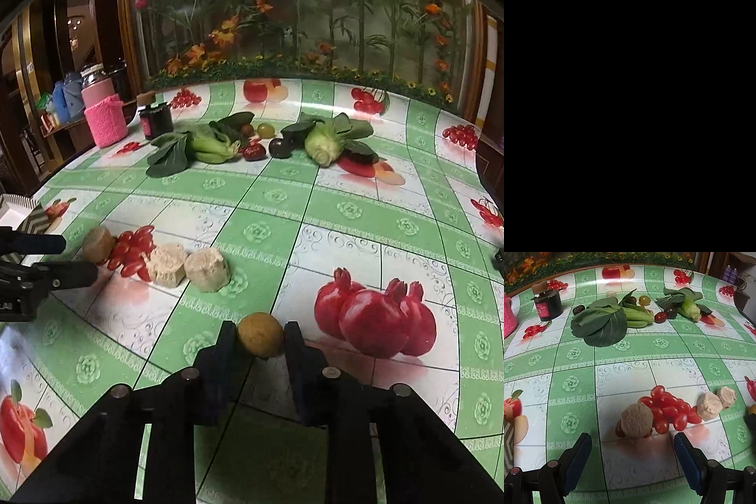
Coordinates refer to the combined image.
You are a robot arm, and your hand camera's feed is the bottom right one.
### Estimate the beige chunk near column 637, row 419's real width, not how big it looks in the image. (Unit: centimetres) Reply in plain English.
The beige chunk near column 637, row 419 has a width of 2.6 cm.

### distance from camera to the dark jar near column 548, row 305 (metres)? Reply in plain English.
The camera is separated from the dark jar near column 548, row 305 by 0.207 m.

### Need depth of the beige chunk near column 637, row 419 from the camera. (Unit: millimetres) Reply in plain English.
The beige chunk near column 637, row 419 is at a depth of 120 mm.

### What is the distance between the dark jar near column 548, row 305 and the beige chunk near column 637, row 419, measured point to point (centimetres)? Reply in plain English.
As the crow flies, the dark jar near column 548, row 305 to the beige chunk near column 637, row 419 is 27.9 cm.

